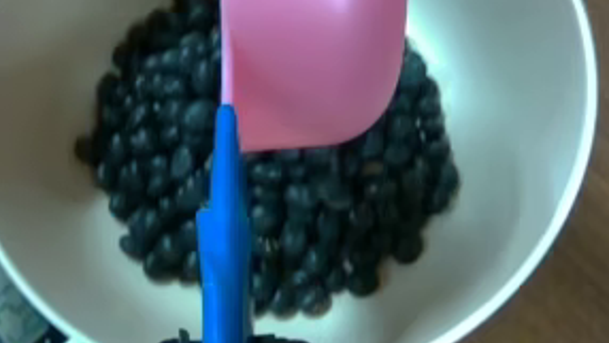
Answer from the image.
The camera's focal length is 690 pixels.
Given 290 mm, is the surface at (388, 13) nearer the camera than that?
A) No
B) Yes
B
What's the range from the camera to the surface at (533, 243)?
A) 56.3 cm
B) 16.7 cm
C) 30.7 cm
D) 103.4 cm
B
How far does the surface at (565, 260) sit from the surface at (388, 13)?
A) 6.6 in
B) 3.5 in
A
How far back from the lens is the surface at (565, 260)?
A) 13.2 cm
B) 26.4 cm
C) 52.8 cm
B
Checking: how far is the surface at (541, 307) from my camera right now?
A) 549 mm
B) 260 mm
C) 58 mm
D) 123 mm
B
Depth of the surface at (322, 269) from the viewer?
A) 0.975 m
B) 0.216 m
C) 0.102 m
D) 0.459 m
B
